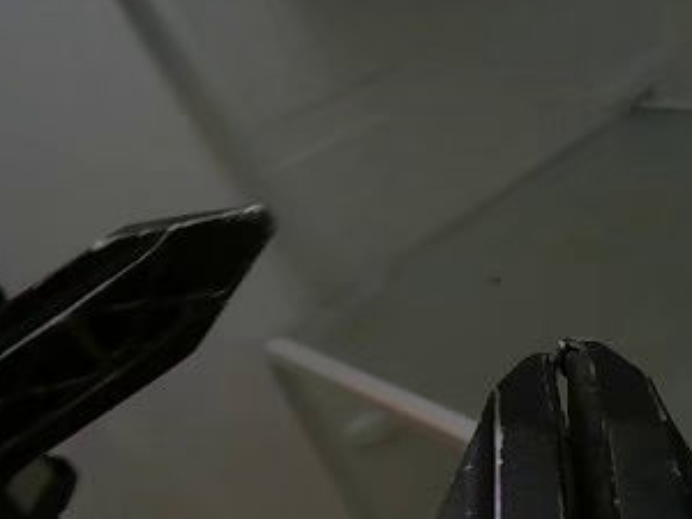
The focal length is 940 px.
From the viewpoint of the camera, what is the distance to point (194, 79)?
0.399 m

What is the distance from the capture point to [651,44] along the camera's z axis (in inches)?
20.80

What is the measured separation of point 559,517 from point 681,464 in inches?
0.48

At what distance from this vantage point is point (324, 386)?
0.419 metres

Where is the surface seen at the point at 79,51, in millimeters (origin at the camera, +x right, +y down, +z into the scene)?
(-101, -80, 375)

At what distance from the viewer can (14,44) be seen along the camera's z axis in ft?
1.189

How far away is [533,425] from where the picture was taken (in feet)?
0.287

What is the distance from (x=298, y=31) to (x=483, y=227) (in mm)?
138

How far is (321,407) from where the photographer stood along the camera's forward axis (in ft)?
1.464

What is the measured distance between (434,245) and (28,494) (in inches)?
12.04

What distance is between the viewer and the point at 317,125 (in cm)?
43.3

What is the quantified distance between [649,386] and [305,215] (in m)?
0.352

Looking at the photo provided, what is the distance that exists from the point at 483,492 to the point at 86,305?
0.109 metres

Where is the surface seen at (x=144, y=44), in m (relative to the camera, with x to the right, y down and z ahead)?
(-0.080, -0.086, 0.387)

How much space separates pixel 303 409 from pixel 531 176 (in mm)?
176

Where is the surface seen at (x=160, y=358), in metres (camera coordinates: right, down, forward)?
(-0.033, 0.018, 0.178)

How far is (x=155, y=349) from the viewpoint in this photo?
176 mm

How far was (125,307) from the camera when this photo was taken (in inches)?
6.82
